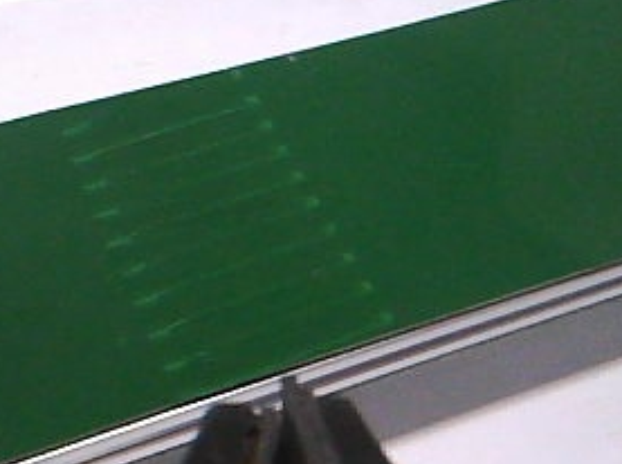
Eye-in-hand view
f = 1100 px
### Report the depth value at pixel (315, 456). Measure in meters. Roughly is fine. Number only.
0.11

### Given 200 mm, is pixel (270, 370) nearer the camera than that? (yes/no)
No.

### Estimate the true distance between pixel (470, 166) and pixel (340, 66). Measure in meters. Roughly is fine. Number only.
0.07

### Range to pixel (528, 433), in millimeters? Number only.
429

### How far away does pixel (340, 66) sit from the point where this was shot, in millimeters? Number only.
460

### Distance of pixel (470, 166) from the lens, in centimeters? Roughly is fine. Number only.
43

